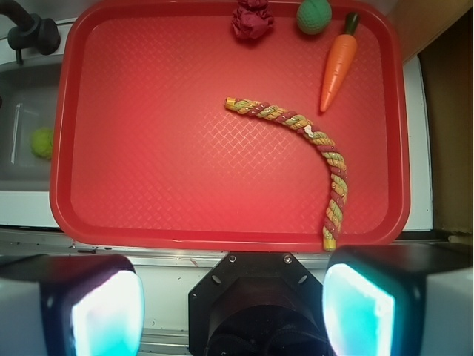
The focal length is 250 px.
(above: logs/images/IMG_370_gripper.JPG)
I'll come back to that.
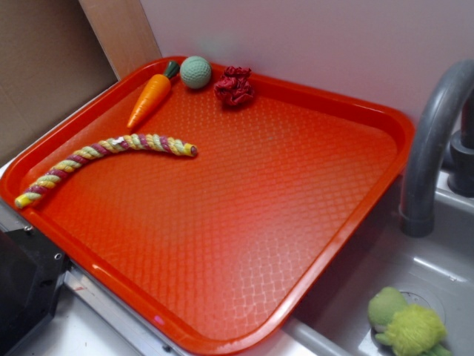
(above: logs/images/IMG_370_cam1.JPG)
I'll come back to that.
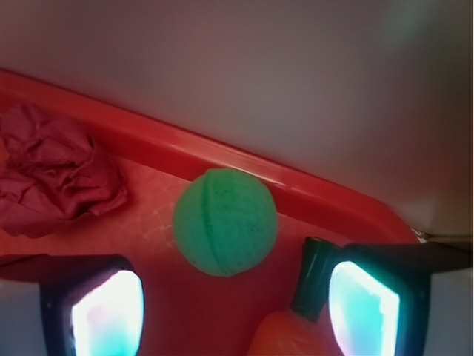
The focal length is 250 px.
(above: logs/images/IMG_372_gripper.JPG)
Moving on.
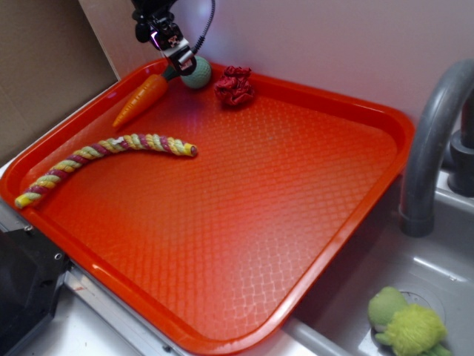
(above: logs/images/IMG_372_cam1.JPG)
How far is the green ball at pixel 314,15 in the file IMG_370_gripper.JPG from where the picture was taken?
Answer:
26.4 cm
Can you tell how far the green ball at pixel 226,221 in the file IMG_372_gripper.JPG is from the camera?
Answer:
8.3 cm
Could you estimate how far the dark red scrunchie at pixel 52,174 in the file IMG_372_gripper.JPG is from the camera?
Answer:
9.2 cm
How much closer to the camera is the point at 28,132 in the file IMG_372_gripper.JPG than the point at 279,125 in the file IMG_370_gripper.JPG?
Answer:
19.9 cm
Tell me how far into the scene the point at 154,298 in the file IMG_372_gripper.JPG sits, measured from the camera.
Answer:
11.1 cm
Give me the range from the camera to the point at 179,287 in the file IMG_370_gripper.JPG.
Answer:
28.1 cm
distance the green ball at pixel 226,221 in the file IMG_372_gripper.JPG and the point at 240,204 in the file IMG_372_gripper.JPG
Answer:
0.8 cm
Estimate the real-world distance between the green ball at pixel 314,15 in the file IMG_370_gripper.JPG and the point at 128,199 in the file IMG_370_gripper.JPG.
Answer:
30.0 cm
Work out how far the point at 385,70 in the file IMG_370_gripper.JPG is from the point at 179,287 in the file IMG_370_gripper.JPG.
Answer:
36.2 cm
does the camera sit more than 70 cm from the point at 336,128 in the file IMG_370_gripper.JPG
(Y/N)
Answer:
N
